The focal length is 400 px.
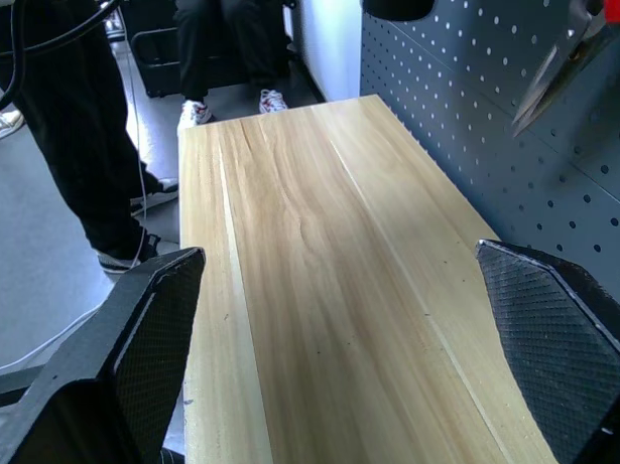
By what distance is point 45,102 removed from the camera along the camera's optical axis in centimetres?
81.8

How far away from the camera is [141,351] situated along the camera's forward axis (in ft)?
0.216

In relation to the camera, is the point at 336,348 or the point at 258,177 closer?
the point at 336,348

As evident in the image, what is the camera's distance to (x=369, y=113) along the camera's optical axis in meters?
0.566

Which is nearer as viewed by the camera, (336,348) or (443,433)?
(443,433)

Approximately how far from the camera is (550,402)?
75mm

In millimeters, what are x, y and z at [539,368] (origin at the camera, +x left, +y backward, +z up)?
(-45, -78, -27)

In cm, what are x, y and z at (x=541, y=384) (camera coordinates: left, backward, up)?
(-4.5, -7.8, -3.0)

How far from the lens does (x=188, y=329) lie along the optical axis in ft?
0.299

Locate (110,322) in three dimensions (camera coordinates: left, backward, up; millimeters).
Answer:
(33, -65, -15)

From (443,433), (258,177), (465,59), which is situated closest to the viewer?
(443,433)

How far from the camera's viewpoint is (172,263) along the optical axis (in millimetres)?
86

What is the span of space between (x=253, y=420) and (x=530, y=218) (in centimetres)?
28.7

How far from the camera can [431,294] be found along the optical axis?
330 mm

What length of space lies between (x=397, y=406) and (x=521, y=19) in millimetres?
302

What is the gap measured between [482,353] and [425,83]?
33.4 cm

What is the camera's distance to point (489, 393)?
0.878 ft

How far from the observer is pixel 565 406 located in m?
0.071

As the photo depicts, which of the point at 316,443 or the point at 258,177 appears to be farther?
the point at 258,177

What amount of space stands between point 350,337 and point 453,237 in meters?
0.146

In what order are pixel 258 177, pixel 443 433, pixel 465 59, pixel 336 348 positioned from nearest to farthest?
pixel 443 433
pixel 336 348
pixel 465 59
pixel 258 177

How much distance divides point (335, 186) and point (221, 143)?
18.4cm

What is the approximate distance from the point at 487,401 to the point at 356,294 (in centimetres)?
12.2
